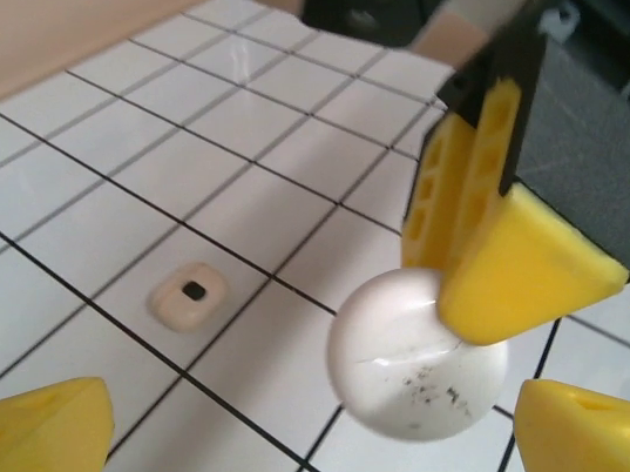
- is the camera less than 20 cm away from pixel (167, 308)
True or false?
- false
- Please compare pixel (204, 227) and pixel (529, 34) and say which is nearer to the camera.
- pixel (529, 34)
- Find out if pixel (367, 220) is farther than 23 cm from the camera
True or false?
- true
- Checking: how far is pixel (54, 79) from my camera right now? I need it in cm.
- around 55.0 cm
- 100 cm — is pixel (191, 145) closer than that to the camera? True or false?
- true
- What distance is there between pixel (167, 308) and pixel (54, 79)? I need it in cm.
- around 39.1 cm
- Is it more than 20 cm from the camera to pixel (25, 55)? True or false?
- true
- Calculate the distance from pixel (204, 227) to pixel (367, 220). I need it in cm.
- around 14.3 cm
